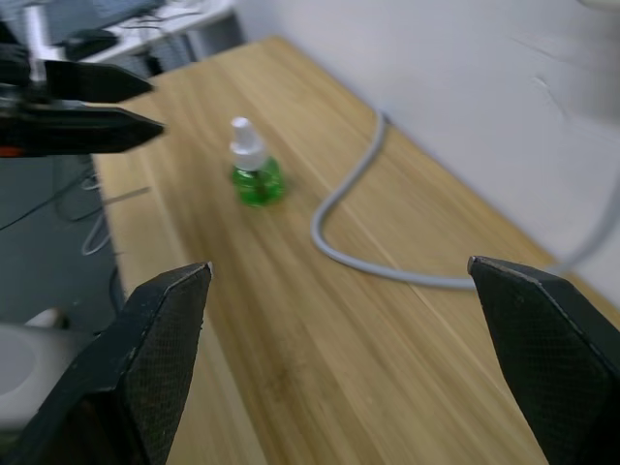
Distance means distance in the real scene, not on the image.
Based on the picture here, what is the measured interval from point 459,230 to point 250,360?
191mm

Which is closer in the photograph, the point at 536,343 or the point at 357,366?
the point at 536,343

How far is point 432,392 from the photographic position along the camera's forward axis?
0.771ft

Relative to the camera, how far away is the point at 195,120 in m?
0.47

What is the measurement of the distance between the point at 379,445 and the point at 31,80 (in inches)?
11.89

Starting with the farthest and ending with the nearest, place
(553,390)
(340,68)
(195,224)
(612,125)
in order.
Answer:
(340,68) → (195,224) → (612,125) → (553,390)

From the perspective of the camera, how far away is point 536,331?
0.07 metres

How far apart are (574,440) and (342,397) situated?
192mm

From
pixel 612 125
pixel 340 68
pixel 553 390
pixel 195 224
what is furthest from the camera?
pixel 340 68

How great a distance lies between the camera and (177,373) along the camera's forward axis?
77 millimetres

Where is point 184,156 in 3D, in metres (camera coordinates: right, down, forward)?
(-0.143, -0.086, 0.427)

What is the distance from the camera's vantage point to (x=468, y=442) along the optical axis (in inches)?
8.48

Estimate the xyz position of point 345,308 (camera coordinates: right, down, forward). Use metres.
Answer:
(0.026, 0.056, 0.279)

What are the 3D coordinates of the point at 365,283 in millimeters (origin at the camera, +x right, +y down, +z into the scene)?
(42, 39, 289)

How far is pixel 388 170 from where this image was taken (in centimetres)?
35.8

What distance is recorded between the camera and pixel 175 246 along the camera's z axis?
34.0 cm

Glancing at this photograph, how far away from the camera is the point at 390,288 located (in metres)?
0.28

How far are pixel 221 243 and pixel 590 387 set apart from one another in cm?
30.3

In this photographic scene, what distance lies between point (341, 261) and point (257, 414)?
124 millimetres

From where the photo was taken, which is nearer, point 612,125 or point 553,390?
point 553,390

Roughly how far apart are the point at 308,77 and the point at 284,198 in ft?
0.73

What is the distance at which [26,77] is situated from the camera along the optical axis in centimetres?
21.9

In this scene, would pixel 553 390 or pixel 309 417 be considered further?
pixel 309 417
